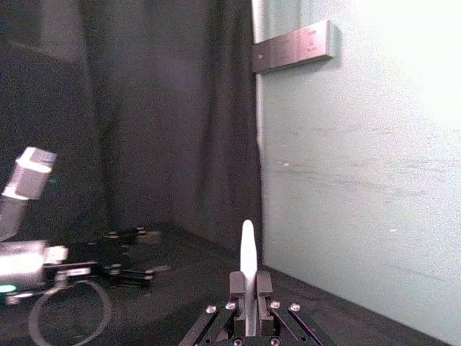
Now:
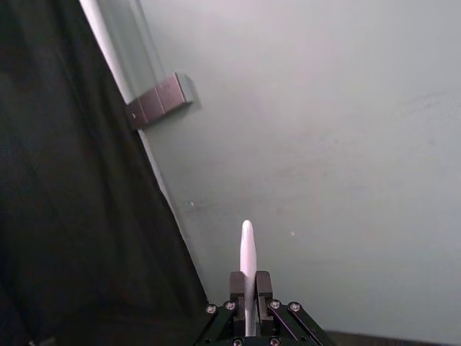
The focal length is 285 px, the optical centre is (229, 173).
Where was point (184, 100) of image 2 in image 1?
[326, 53]
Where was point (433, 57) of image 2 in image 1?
out of view
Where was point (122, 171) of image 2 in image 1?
[229, 109]
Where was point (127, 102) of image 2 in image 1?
[257, 42]
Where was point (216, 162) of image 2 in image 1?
[332, 129]
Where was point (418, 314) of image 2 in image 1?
out of view
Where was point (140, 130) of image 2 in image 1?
[259, 74]
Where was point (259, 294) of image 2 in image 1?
on the gripper
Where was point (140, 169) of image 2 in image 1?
[246, 113]
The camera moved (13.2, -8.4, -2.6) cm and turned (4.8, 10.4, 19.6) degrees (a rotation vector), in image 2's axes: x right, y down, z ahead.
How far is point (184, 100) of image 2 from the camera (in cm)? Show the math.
Same point in image 1: (326, 53)
Lens distortion: small
Without the rotation = (326, 53) rotated by (-4.8, -10.4, -19.6) degrees = (231, 68)
Shift in x = 231 − 184 = 47 px
Pixels from centre = 231 − 229 = 2 px
Depth = (focal length × move right − pixels from centre × move ahead) ÷ shift = (285 × 13.2 − 2 × (-2.6)) ÷ 47 = (3762 − (-5.2)) ÷ 47 = 3767.2 ÷ 47 = 80.2 cm
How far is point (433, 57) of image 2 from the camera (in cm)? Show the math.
Same point in image 1: out of view, so can't triangulate
Estimated depth ≈ 50.5 cm
